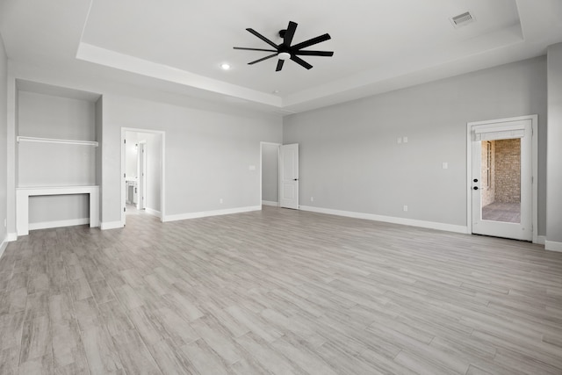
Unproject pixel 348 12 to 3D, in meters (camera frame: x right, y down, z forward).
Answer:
(0.89, -2.32, 3.59)

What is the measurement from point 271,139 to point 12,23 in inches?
243

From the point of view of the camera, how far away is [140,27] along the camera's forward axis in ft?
12.8

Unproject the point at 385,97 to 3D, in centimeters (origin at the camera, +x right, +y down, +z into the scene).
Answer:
(243, -211, 632)

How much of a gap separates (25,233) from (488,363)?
22.4ft

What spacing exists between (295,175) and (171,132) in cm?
383

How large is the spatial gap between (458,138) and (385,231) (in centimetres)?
227

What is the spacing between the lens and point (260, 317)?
7.16 ft

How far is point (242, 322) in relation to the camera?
6.90ft

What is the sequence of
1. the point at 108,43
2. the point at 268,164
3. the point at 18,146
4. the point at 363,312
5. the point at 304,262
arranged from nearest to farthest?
the point at 363,312 < the point at 304,262 < the point at 108,43 < the point at 18,146 < the point at 268,164

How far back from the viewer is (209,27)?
12.9 ft

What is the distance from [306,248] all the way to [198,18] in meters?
3.62

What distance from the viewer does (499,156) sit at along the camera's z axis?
16.0 feet

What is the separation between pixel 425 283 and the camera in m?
2.86

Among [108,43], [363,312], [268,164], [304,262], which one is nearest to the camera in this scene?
[363,312]

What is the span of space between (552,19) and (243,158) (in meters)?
6.59

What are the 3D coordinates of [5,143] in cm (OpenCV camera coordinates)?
(-437, -70, 430)

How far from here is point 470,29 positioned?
158 inches

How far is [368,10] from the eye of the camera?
139 inches

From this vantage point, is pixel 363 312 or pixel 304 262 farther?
pixel 304 262

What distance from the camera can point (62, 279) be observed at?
294 centimetres

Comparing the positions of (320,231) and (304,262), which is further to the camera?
(320,231)

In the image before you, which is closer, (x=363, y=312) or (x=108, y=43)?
(x=363, y=312)
